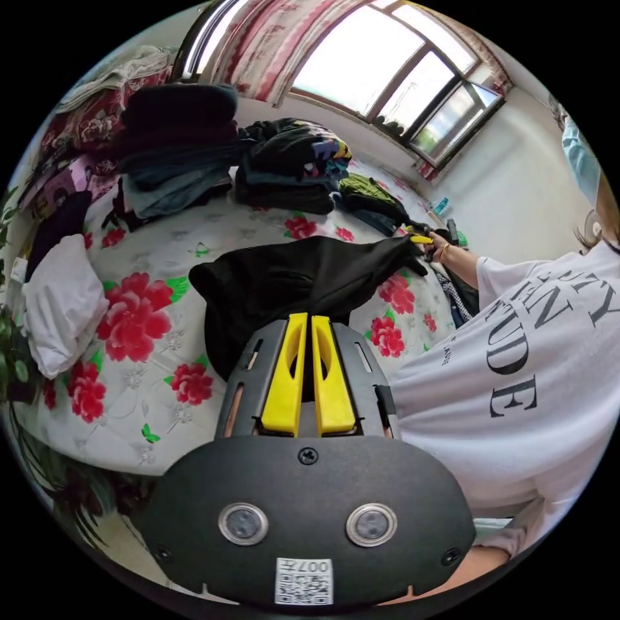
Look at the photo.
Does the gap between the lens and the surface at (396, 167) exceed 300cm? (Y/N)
N
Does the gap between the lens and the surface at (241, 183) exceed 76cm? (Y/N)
N
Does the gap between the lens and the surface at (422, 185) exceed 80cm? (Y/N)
Y
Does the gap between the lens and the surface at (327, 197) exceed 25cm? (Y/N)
Y
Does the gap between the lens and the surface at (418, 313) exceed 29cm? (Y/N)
Y
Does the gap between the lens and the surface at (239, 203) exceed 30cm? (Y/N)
Y
